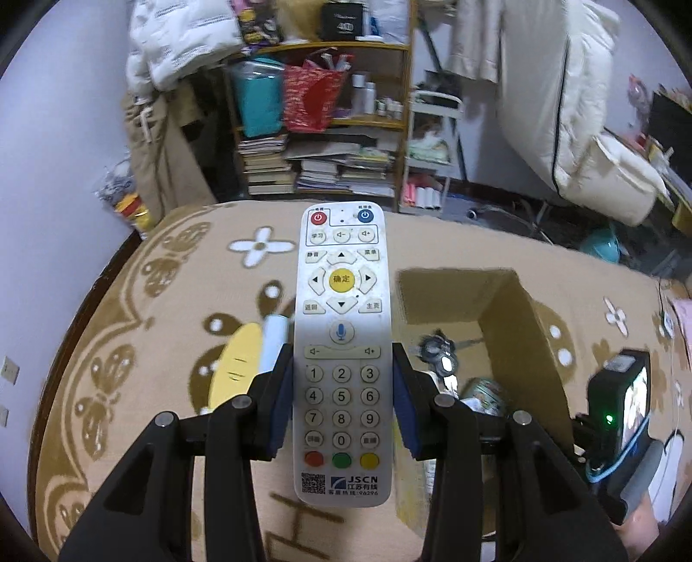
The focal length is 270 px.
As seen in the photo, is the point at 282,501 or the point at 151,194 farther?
the point at 151,194

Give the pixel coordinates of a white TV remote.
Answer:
(342, 303)

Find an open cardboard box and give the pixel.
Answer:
(515,329)

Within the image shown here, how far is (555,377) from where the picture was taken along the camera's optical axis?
17.8cm

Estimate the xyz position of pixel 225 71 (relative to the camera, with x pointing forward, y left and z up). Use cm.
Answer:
(68.4, 43.3, 77.9)

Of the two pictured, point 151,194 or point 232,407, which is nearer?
point 232,407

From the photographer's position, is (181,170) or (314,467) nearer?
(314,467)

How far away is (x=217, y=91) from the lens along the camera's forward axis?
85.9 centimetres

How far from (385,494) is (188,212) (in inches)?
25.02

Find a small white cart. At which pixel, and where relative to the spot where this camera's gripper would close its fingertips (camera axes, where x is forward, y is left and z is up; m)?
(433,143), offset (0.796, -0.366, 0.596)

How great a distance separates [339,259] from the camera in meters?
0.116

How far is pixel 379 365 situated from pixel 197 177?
116.9cm

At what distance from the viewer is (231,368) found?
28.6cm

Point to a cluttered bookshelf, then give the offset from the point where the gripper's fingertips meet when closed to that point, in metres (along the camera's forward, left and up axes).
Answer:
[320,130], offset (0.720, 0.077, 0.584)

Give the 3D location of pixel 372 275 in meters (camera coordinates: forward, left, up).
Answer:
(0.113, -0.013, 0.003)

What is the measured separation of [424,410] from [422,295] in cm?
21.8

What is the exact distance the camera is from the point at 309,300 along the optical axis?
0.114 m

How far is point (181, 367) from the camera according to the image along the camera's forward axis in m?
0.286

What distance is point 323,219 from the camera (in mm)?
125

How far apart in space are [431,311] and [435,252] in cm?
15.3

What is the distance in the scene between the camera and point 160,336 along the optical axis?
0.312 m
